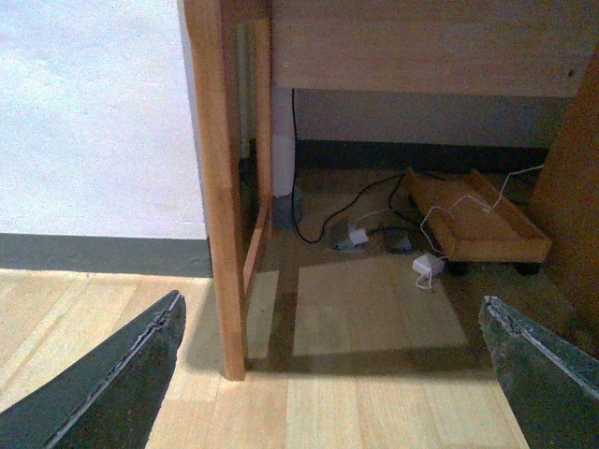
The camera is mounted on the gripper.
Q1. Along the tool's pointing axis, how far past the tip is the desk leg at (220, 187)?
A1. About 355 mm.

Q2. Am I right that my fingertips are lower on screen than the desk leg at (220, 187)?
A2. Yes.

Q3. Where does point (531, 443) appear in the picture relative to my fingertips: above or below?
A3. Below.

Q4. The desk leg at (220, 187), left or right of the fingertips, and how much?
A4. Left: 107 mm.

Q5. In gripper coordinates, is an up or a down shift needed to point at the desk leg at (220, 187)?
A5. Down.

